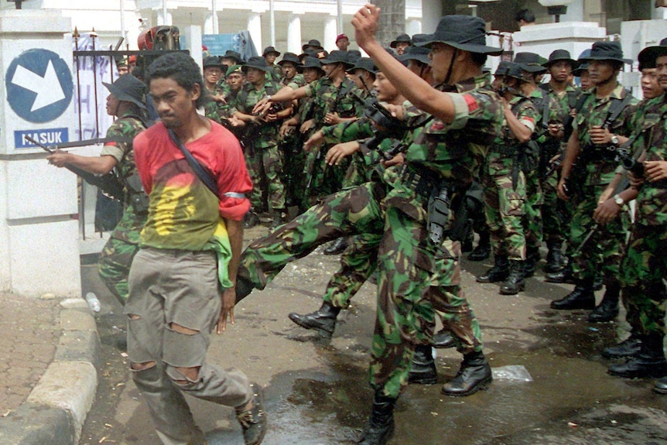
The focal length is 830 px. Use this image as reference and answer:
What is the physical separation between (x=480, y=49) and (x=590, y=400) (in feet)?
7.25

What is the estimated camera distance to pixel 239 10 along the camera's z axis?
4059cm

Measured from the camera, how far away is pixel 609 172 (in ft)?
21.6

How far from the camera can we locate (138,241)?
543 centimetres

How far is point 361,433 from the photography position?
437cm

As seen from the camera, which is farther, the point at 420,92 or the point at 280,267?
the point at 280,267

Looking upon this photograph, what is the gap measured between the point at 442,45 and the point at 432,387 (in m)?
2.11

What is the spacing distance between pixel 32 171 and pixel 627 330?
4.65m

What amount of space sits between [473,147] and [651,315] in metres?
1.99

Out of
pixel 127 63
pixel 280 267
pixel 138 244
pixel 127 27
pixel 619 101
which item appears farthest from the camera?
pixel 127 27

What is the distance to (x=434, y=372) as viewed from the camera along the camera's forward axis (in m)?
5.20

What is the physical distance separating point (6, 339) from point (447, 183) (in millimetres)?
2822

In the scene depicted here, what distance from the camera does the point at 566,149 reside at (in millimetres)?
6930

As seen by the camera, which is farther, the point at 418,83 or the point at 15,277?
the point at 15,277

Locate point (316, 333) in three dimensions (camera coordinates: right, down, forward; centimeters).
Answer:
(-12, 81, 600)

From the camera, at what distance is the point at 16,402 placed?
4078 millimetres

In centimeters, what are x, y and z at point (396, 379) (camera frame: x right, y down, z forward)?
(32, 79, 415)

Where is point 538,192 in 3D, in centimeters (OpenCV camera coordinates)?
(206, -30, 830)

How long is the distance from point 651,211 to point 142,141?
3151 millimetres

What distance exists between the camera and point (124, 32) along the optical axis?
30.3 meters

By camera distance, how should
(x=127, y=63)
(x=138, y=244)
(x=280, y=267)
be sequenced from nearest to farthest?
(x=280, y=267)
(x=138, y=244)
(x=127, y=63)

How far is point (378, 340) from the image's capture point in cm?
419
